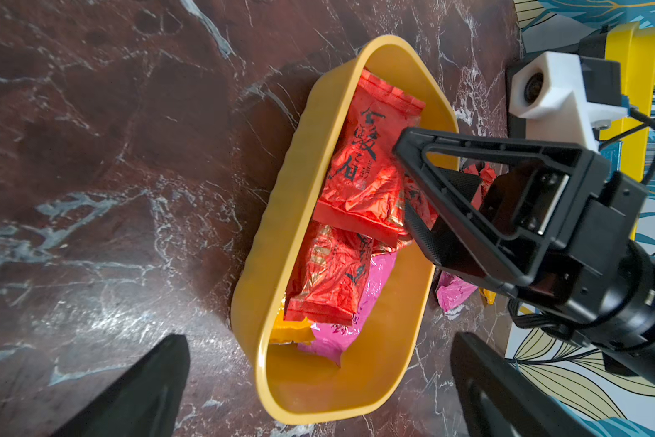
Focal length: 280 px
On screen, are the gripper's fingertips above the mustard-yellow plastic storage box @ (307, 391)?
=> yes
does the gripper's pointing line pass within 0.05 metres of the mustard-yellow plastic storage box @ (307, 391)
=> no
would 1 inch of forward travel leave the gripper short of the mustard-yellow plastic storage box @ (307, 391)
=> yes
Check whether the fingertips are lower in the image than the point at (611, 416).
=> no
